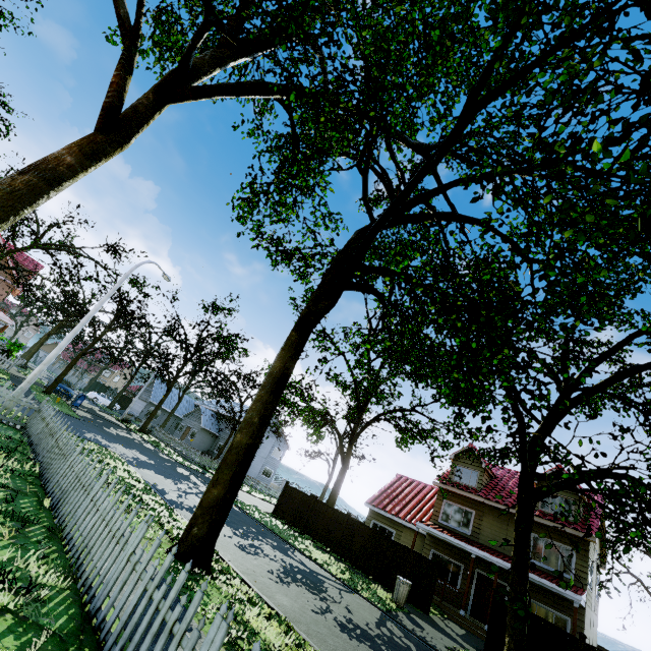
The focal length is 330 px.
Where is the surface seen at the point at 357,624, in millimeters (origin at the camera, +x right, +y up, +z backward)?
(885, -8248, -8992)

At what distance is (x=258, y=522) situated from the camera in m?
17.2

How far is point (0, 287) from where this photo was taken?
30281mm

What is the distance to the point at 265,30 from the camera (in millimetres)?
9859

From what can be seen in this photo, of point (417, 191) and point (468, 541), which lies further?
point (468, 541)

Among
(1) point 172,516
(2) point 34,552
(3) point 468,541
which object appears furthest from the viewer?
(3) point 468,541

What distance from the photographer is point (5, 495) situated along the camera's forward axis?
215 inches

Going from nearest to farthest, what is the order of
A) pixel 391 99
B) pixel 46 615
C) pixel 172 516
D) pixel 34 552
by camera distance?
pixel 46 615 < pixel 34 552 < pixel 172 516 < pixel 391 99

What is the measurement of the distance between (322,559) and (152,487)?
8469 mm

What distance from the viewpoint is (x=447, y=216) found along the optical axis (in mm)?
13797

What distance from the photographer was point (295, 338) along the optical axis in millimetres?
9555

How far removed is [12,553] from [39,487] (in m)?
3.22

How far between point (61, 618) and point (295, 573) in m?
9.17

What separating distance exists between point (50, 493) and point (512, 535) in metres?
21.9

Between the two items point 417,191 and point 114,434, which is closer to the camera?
point 417,191

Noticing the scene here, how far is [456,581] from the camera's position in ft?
61.5

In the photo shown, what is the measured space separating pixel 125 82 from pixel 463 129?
11.5 metres

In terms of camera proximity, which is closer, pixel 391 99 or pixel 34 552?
pixel 34 552

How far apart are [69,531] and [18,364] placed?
44112 mm

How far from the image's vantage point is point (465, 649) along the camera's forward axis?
472 inches

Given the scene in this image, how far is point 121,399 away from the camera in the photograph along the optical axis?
52.5 m

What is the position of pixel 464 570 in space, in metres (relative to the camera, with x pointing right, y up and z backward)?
(8.02, -14.13, -18.80)

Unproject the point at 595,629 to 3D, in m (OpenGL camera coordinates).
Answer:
(15.74, -17.69, -18.97)
